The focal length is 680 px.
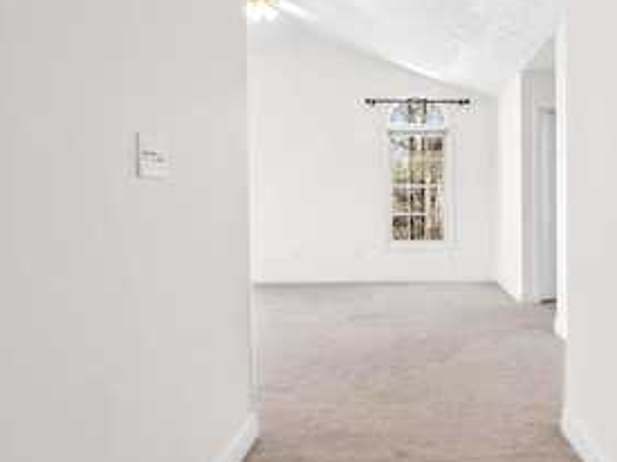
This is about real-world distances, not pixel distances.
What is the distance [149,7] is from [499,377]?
9.16ft

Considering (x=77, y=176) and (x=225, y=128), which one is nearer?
(x=77, y=176)

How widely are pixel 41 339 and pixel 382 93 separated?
7.89m

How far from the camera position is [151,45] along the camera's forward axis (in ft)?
6.07

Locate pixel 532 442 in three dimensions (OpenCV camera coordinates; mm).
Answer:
(918, 867, 2638)

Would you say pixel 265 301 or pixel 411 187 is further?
pixel 411 187

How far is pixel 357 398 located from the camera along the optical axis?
3.47m

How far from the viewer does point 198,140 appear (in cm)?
223

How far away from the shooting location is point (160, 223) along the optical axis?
191 cm

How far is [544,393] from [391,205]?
5.70m

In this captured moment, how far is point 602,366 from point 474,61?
5.04 meters

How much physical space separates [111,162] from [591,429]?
1.87 meters

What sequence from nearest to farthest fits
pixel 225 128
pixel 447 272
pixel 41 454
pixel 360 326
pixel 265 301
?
pixel 41 454
pixel 225 128
pixel 360 326
pixel 265 301
pixel 447 272

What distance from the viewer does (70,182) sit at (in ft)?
4.70

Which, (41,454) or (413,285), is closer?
(41,454)

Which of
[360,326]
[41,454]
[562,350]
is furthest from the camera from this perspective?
[360,326]

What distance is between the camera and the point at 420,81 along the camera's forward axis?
867 centimetres

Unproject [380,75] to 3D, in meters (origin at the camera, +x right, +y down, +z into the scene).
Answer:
(0.98, -2.04, 8.81)

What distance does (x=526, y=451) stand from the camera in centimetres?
255

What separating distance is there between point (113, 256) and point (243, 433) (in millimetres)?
1318

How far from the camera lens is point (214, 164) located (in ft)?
7.87

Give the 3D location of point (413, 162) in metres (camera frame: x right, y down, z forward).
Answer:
(1.43, -0.90, 8.84)

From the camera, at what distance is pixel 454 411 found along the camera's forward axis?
315cm
